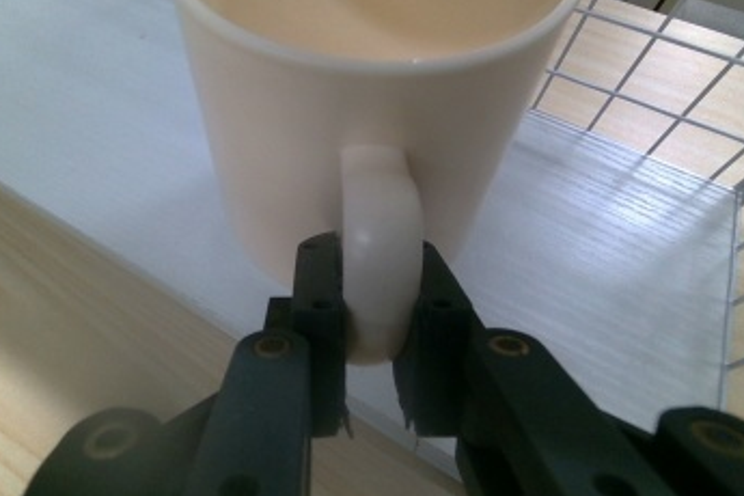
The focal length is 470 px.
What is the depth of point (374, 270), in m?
0.07
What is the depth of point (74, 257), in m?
0.17
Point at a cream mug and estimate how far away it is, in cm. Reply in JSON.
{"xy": [363, 80], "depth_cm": 7.0}
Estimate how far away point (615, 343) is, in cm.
15.0
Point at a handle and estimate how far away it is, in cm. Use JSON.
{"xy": [382, 208], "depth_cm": 7.2}
